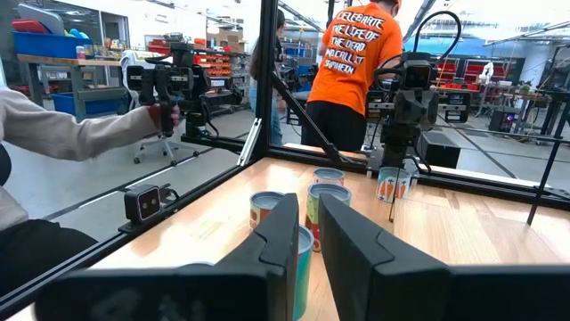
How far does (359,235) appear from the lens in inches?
2.77

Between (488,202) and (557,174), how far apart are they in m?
3.907

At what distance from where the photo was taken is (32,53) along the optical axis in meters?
2.970

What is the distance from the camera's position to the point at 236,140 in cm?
88.6

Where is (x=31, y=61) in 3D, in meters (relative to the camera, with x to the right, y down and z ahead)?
(-2.655, -1.034, 2.987)

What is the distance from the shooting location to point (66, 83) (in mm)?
3599

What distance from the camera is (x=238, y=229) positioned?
448mm

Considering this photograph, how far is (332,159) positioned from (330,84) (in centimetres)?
60.4

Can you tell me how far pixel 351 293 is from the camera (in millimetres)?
72

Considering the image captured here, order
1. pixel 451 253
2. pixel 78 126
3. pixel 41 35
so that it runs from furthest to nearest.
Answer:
pixel 41 35
pixel 78 126
pixel 451 253

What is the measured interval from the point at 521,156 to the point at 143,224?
16.424ft

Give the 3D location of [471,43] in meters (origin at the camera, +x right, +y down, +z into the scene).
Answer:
(2.926, -1.810, 4.390)

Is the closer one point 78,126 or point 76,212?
point 78,126

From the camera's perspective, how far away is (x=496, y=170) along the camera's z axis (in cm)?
328.7

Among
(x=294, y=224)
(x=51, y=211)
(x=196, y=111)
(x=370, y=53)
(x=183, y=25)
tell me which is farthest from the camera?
(x=183, y=25)

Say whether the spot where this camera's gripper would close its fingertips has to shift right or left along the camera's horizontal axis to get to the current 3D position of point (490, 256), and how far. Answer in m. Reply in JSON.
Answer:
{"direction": "right", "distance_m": 0.296}

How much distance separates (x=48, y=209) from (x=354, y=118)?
92.85 inches

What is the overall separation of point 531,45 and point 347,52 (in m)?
4.643

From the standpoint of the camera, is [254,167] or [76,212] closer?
[254,167]

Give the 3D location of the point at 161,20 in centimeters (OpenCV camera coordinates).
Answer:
(-192.8, -220.6, 450.6)

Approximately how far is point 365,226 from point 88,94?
379.8cm

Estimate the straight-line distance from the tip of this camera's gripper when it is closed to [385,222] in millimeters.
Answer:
439

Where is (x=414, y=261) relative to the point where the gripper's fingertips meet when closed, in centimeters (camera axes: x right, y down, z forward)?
(1.6, 0.2, -5.1)

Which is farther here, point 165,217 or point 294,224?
point 165,217

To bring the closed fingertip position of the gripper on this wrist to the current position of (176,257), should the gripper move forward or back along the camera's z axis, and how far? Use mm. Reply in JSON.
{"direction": "forward", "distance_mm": 263}

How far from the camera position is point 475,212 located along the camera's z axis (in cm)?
56.1

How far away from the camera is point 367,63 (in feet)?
3.998
